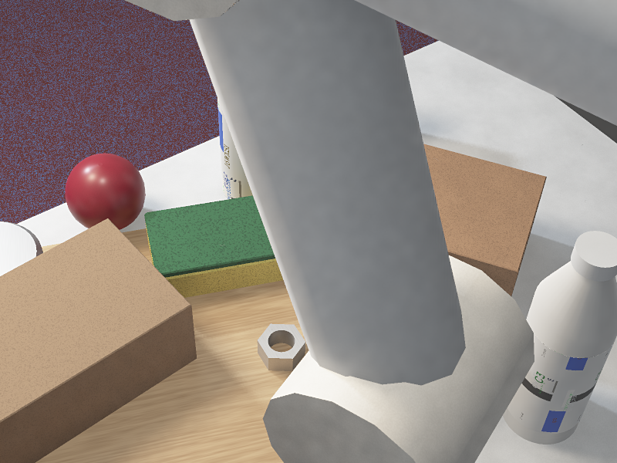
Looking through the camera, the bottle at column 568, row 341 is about 62.4cm away.
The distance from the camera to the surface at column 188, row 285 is 78.3cm.
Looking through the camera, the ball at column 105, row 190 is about 79.4cm away.
